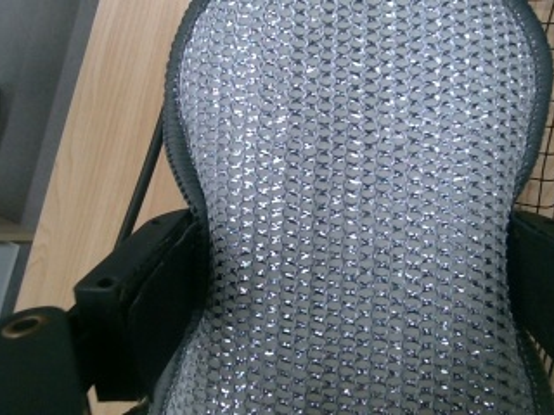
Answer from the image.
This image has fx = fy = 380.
Seen from the camera, point (471, 287) lies at a depth of 3.1in.
From the lens, point (423, 363) is about 3.1in away.
Measured point to point, point (542, 287) and point (471, 287) are 0.5in apart.
Looking through the camera, point (470, 142) is about 3.1in away.
Going straight from point (470, 142) to point (317, 230) covers 1.5in.
The camera sees point (317, 230) at a depth of 3.2in.
The camera is separated from point (440, 57) by 3.1in.
